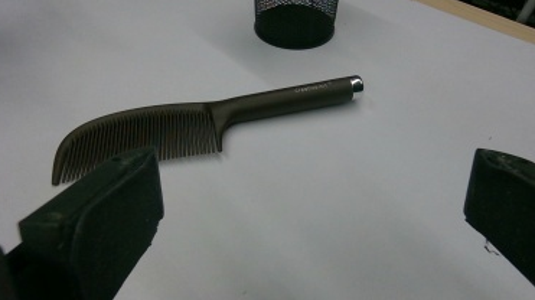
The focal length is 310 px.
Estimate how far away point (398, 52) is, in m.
0.302
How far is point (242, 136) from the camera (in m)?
0.225
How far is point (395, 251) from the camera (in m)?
0.172
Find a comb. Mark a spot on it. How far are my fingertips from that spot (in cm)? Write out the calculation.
Where the fingertips would meet: at (311, 156), depth ≈ 11.2 cm
Comb: at (196, 123), depth ≈ 21.8 cm
Forward = object depth - fingertip depth = 21.8 - 11.2 = 10.6 cm
Right of the fingertips ≈ -7.1 cm
Down from the fingertips ≈ -1.7 cm
Total distance = sqrt(forward^2 + right^2 + down^2) = sqrt(10.6^2 + (-7.1)^2 + (-1.7)^2) = 12.9 cm
